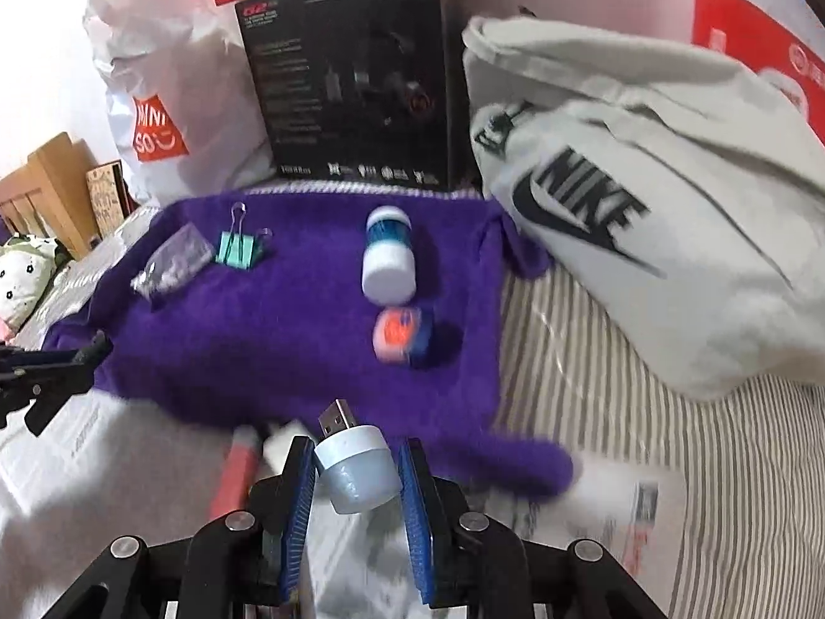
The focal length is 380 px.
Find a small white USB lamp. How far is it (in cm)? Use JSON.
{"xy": [357, 467], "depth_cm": 10.6}
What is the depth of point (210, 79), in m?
0.307
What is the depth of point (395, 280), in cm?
24.6
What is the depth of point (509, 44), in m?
0.189
